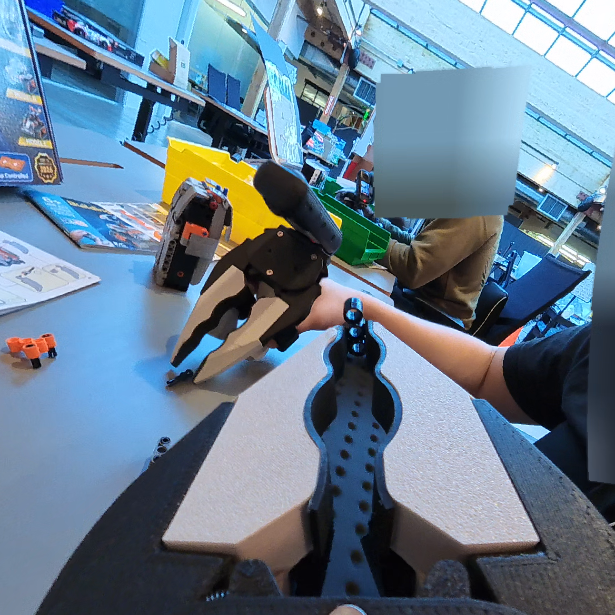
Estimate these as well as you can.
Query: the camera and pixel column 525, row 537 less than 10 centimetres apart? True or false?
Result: True.
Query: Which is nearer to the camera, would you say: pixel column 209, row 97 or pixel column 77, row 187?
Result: pixel column 77, row 187
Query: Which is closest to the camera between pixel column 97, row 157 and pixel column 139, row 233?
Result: pixel column 139, row 233
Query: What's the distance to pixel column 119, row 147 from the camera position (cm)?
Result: 95.0
